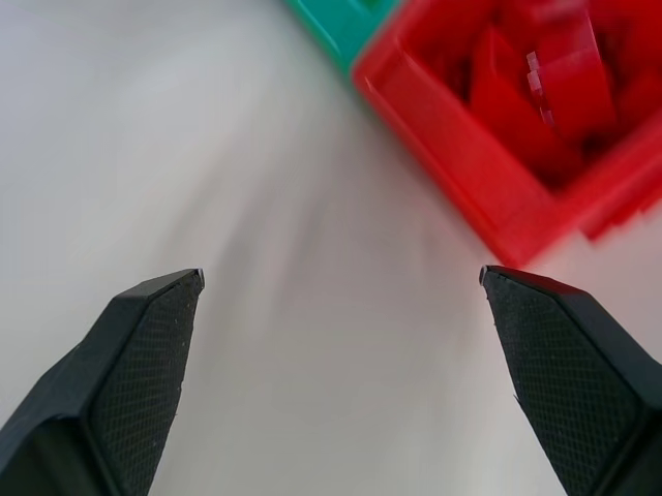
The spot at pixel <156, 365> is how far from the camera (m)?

Estimated at 0.07m.

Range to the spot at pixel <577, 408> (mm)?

Depth: 66mm.

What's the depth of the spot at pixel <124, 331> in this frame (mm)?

I'd estimate 66mm.

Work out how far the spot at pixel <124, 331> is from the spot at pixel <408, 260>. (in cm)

That's roughly 13cm.

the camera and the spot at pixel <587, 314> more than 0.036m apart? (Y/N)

Y

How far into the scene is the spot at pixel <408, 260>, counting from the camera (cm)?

It's roughly 18cm from the lens.

